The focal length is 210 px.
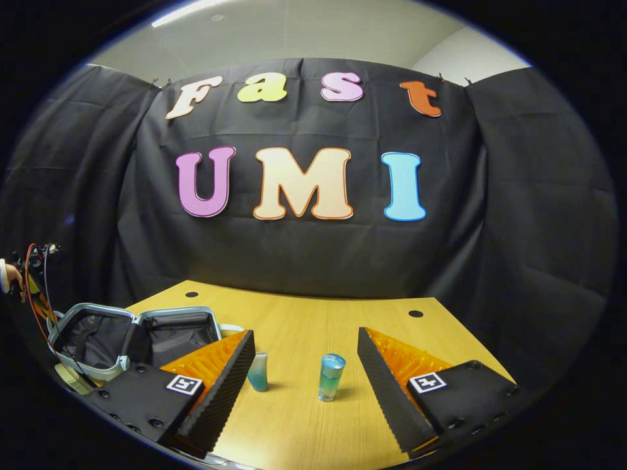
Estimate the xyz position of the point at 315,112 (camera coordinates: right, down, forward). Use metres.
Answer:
(0.011, -0.577, 0.729)

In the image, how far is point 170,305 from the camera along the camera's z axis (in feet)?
1.864

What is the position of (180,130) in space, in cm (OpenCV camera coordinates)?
(-60.1, -55.5, 69.8)

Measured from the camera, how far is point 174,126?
69.4 centimetres

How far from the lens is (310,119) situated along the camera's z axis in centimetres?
72.9

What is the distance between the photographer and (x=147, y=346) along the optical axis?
317 mm

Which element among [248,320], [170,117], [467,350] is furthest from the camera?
[170,117]

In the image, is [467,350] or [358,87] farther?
[358,87]

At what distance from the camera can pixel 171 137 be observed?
69.8cm

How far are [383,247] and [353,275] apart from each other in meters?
0.162

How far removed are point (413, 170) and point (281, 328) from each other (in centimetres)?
79.6

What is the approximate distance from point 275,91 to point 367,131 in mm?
454

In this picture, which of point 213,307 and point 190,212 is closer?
point 213,307

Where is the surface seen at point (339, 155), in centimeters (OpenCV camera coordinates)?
(9.9, -34.3, 73.4)

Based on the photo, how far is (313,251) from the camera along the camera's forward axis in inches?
29.13

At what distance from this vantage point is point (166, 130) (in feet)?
2.271

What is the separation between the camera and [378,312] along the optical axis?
65.2cm

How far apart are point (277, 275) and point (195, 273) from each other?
1.237ft

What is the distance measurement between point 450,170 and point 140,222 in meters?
1.422

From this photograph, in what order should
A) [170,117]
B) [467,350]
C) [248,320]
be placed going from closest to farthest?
[467,350] → [248,320] → [170,117]

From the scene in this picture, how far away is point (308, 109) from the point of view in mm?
727

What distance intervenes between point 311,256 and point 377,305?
323mm
